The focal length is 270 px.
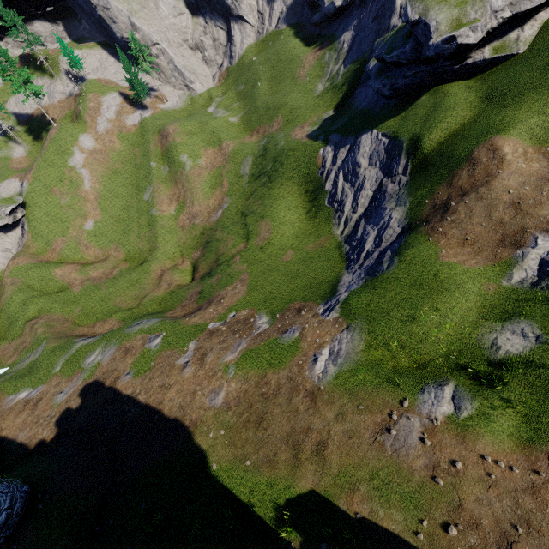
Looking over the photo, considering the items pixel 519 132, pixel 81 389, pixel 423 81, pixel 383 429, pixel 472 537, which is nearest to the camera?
pixel 472 537

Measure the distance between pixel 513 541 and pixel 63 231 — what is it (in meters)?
61.0

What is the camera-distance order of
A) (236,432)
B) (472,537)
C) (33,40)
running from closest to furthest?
(472,537) < (236,432) < (33,40)

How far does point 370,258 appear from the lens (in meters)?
25.0

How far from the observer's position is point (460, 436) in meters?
12.6

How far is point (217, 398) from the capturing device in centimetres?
1948

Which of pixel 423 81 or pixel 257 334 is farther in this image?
pixel 423 81

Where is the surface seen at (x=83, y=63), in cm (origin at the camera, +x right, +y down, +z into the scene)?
(-3881, -4299, 5581)

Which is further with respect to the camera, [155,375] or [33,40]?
[33,40]

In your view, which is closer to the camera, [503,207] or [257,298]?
[503,207]

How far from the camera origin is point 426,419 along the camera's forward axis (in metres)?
13.6

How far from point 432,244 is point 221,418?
19.5 meters

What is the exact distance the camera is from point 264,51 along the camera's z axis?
5616 centimetres

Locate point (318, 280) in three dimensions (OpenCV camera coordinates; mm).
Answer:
(4413, 557, 27422)

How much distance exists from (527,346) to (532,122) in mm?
17174

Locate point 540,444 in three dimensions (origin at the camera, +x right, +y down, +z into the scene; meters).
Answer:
(11.04, 7.06, 11.38)

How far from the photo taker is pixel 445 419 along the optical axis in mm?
13227

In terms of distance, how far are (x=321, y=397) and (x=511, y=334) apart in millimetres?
10993

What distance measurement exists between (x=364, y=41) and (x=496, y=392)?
48.8 m

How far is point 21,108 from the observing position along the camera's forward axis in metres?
59.4

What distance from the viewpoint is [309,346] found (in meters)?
19.8

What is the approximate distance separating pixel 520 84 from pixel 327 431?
97.3 ft

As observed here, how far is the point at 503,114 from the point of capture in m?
21.5
